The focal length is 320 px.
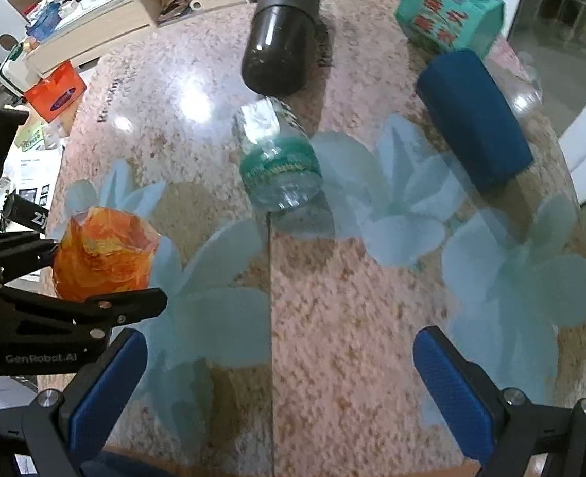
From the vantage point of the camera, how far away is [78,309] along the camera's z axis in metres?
0.126

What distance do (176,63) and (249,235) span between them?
28.8 centimetres

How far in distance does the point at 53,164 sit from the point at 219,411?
88.8 cm

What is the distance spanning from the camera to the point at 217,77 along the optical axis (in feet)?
1.145

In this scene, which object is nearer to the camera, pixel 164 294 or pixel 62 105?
pixel 164 294

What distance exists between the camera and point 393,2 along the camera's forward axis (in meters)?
0.342

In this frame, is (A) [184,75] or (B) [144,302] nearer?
(B) [144,302]

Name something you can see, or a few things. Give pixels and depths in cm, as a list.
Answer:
- black cylinder [280, 37]: 26.6 cm
- speckled round table [198, 95]: 34.5 cm
- dark blue cup [469, 126]: 22.1 cm
- green label [280, 167]: 22.5 cm
- teal box [450, 15]: 22.3 cm
- orange cup [102, 261]: 14.9 cm

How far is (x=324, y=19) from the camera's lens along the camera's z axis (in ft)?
1.145

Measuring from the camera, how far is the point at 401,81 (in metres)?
0.301

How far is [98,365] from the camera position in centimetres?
8.1

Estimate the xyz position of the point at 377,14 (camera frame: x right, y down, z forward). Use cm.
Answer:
(11.6, -30.1, 33.7)

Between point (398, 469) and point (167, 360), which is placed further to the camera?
point (167, 360)

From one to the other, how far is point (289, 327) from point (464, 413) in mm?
193

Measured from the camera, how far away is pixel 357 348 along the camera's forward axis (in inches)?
9.50

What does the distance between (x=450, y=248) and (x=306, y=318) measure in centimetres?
13.8

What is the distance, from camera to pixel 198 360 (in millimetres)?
261

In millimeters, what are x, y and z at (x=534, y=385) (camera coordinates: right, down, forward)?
(219, 132, 198)
